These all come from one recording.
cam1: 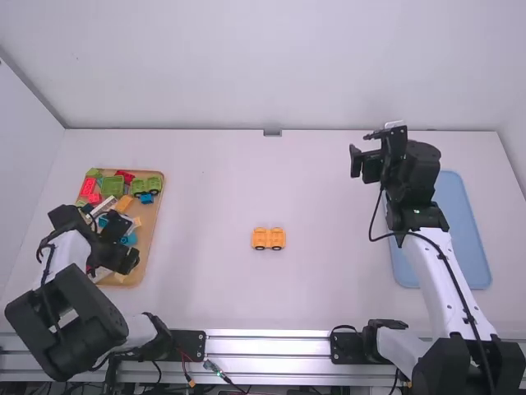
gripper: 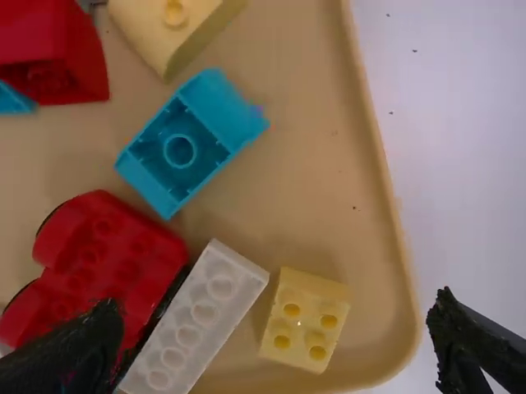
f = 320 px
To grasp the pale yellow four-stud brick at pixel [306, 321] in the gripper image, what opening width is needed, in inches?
1.3 in

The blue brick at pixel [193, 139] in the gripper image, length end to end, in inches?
2.3 in

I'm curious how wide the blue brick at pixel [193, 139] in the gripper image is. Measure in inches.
1.3 in

